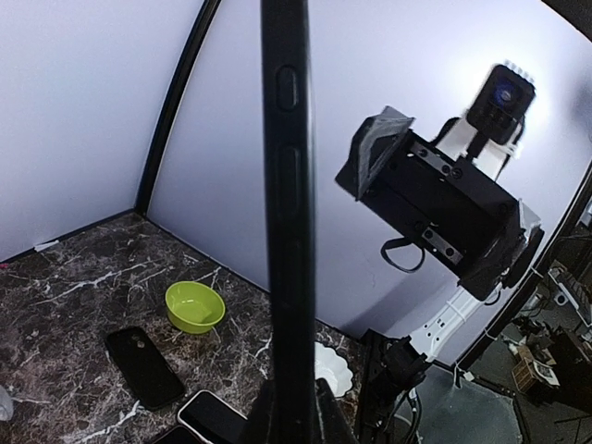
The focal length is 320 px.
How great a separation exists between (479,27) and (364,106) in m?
0.334

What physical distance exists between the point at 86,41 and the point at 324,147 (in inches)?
21.49

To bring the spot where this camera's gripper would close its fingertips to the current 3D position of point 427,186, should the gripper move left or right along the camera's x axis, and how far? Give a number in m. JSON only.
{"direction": "right", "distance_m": 0.096}

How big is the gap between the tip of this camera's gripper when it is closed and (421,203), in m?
0.164

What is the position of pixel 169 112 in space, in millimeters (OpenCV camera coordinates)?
(-313, -293, 767)

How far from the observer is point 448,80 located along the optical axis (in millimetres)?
575

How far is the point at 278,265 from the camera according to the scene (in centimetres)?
5.1

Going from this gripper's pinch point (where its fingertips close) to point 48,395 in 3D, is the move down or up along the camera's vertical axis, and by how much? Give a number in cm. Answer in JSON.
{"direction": "down", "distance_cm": 18.3}

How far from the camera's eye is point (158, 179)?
85.8cm

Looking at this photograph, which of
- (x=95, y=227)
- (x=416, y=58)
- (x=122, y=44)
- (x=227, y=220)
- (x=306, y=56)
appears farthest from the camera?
(x=227, y=220)

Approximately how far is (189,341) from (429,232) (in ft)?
1.533

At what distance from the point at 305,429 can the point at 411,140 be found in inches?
8.08

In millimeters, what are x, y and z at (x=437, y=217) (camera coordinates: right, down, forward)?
(105, -4, 205)

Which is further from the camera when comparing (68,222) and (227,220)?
(227,220)

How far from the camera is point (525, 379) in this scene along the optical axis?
212.0 centimetres

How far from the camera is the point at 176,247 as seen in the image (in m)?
0.757

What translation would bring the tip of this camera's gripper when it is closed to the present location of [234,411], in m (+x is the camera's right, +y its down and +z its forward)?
(-0.084, 0.233, 0.331)

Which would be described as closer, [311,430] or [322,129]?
[311,430]

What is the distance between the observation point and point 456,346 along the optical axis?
2.369 ft

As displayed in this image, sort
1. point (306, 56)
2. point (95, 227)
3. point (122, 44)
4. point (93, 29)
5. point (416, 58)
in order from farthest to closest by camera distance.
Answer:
point (95, 227), point (416, 58), point (122, 44), point (93, 29), point (306, 56)

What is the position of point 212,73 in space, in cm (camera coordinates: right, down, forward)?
(-19.2, -37.9, 72.8)

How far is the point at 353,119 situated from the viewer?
66.2 cm

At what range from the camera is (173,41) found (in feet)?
2.121

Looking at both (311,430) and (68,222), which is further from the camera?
(68,222)

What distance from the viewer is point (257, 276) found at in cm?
84.0

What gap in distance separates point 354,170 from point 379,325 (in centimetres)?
70.8

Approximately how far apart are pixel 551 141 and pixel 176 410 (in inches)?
35.63
